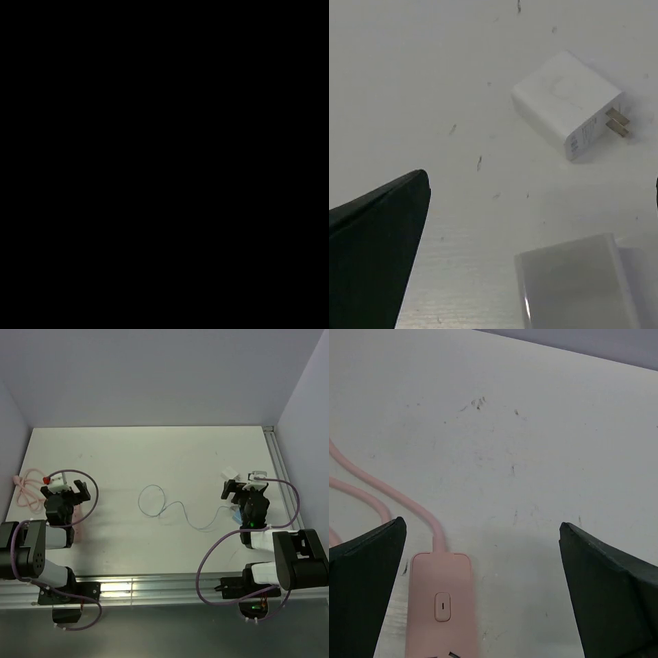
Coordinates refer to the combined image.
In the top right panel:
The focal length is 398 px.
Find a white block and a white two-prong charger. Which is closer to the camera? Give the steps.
White block: pixel (579, 298), depth ≈ 19.2 cm
White two-prong charger: pixel (566, 104), depth ≈ 25.2 cm
Compare the depths: 19.2 < 25.2
Answer: white block
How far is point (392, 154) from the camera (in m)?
0.28
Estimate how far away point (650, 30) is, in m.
0.32
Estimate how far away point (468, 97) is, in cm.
30.4
